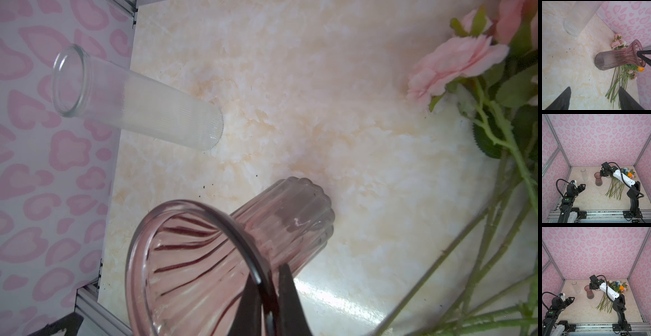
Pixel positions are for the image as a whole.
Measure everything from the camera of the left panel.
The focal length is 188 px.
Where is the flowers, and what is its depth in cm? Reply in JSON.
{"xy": [454, 64], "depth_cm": 17.9}
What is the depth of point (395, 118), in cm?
24.9
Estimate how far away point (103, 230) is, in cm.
54.8
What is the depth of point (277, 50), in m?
0.315
